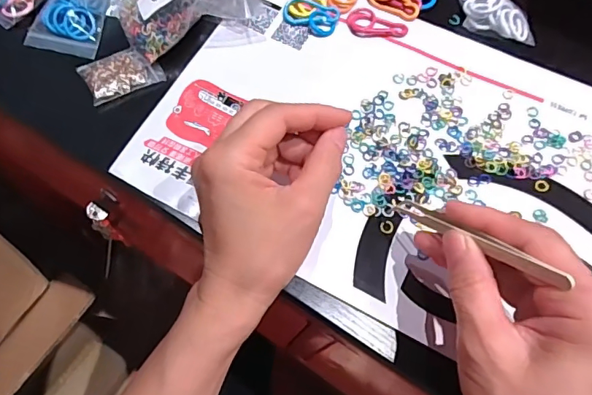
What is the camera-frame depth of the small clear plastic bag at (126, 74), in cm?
36.0
